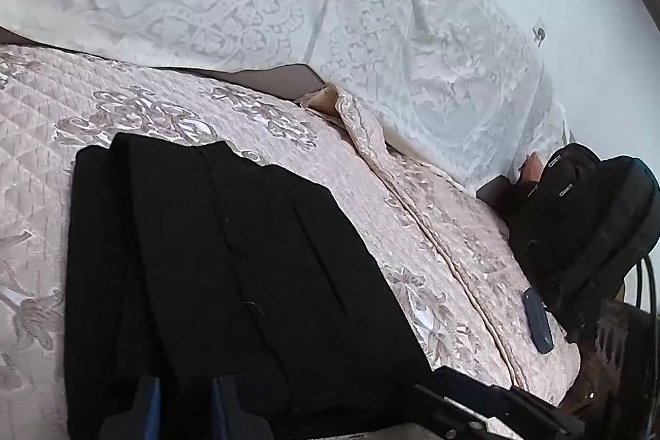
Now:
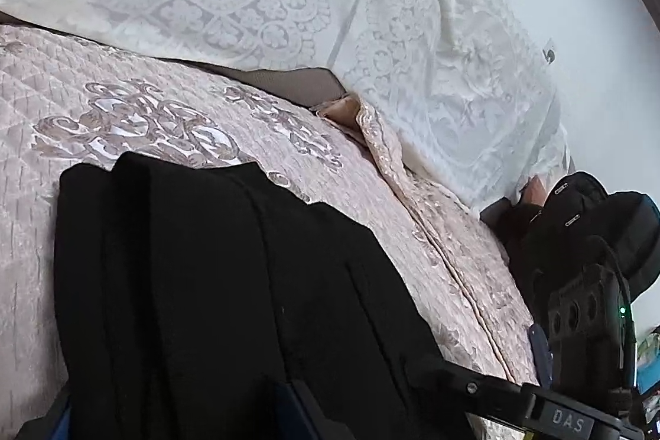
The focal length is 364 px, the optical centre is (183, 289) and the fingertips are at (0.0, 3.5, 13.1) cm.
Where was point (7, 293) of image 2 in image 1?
[40, 223]
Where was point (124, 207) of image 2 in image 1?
[116, 168]
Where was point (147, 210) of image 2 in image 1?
[129, 166]
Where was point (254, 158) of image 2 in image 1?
[227, 140]
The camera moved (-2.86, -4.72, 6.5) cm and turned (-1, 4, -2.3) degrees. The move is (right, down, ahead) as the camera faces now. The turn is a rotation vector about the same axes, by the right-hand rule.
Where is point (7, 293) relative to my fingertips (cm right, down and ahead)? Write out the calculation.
Same point in image 1: (40, 223)
Lens distortion: too large to triangulate
Depth by eye ≈ 12.8 cm
Right of the camera ≈ -6.7 cm
Down from the camera ≈ 0.1 cm
Offset = (right, down, depth) - fingertips = (-6.7, 0.1, 12.8) - (0.0, 3.5, 13.1) = (-6.7, -3.4, -0.3) cm
Between the fingers? no
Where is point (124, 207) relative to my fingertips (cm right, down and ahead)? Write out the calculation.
Same point in image 1: (116, 168)
Lens distortion: too large to triangulate
Depth by eye ≈ 14.5 cm
Right of the camera = (x - centre x) · depth / focal length = (124 - 183) · 14.5 / 364 = -2.4 cm
Down from the camera = (y - centre y) · depth / focal length = (207 - 289) · 14.5 / 364 = -3.3 cm
Offset = (right, down, depth) - fingertips = (-2.4, -3.3, 14.5) - (0.0, 3.5, 13.1) = (-2.4, -6.8, 1.4) cm
Between the fingers? no
